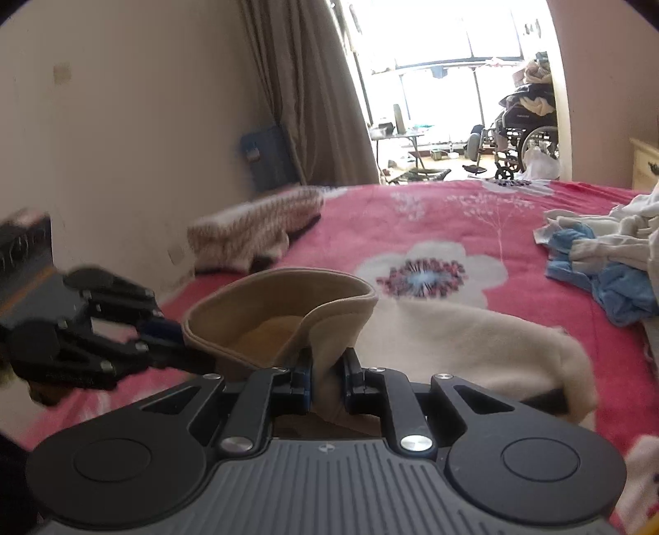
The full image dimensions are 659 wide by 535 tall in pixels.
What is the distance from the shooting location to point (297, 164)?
1.774m

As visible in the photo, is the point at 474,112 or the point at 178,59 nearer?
the point at 178,59

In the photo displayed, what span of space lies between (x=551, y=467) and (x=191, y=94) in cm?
180.8

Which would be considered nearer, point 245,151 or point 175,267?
point 175,267

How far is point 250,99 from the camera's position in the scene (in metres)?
1.621

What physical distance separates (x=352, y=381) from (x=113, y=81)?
1601 mm

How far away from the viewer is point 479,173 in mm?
2067

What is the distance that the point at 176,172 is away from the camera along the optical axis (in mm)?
1345

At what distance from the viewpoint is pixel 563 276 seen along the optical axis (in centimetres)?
36.2

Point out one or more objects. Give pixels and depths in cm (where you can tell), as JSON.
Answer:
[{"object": "curtain", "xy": [305, 91], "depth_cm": 153.7}, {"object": "cream garment", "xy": [453, 341]}, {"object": "wheelchair", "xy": [522, 123], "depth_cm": 154.8}, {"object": "pink floral bedspread", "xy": [412, 218], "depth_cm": 64.4}]

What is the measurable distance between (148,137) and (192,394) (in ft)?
5.062

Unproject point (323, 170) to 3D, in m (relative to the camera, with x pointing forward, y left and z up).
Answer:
(1.827, 0.036, 0.705)

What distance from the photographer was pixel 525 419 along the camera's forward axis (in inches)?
2.28

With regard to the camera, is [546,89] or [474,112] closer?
[546,89]

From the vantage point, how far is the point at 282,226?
25.57 inches

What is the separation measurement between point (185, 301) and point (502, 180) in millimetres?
836

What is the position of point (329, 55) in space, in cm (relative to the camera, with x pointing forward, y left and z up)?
(135.9, -0.5, 126.3)

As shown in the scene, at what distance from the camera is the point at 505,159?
1.916m
